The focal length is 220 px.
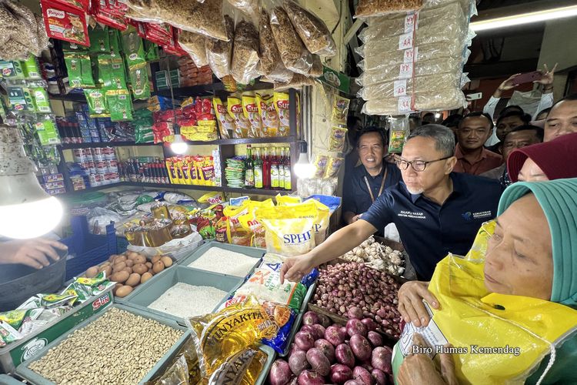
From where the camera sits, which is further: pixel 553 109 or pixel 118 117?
pixel 118 117

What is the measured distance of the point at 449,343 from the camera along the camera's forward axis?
2.06 ft

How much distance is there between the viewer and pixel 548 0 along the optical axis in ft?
9.59

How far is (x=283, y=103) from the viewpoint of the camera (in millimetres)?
2350

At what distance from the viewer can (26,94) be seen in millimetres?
2178

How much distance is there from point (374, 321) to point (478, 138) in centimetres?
245

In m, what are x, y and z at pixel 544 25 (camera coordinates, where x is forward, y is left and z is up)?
(5.39, -6.27, 4.10)

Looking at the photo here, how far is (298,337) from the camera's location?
1043 millimetres

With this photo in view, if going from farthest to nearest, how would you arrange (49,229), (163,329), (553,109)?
(553,109)
(163,329)
(49,229)

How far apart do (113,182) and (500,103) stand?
39.8 ft

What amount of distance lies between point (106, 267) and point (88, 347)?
67 centimetres

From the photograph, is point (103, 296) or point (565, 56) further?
point (565, 56)

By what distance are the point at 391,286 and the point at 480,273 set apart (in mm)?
753

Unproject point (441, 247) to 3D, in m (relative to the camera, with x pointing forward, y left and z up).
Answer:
(1.62, -1.13, -0.41)

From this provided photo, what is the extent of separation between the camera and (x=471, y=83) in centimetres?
894

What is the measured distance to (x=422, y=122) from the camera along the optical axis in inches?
197

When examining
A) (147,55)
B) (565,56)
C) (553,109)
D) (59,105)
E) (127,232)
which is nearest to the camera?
(553,109)

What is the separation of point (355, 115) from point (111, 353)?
3.72 metres

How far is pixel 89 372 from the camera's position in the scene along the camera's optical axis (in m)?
1.07

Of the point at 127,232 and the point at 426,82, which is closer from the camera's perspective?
the point at 426,82

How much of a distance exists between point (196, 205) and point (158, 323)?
229cm

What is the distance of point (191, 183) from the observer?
320 cm

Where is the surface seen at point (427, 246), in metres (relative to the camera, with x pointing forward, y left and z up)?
(1.68, -1.06, -0.41)
